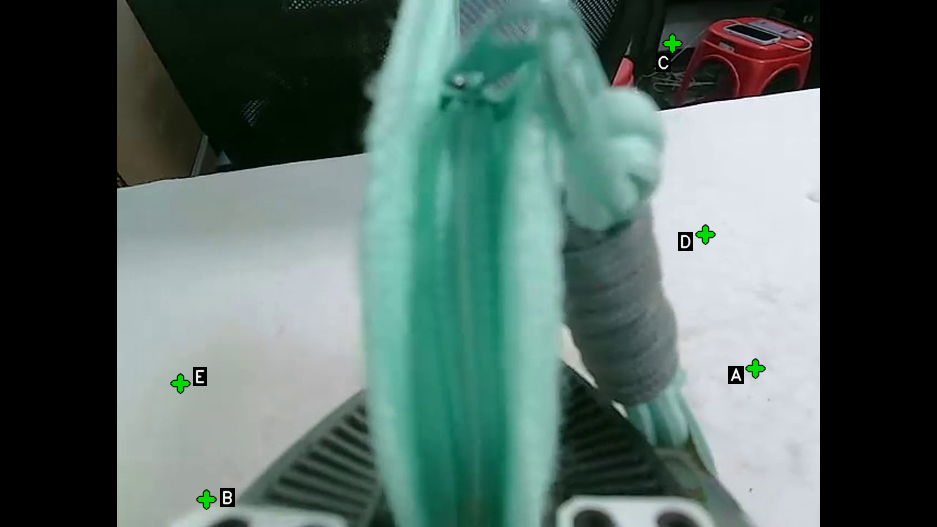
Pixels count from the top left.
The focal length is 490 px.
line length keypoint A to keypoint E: 32.0 centimetres
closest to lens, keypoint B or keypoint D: keypoint B
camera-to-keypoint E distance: 27.7 centimetres
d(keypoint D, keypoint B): 34.4 centimetres
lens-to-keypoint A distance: 27.8 centimetres
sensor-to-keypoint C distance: 179.7 centimetres
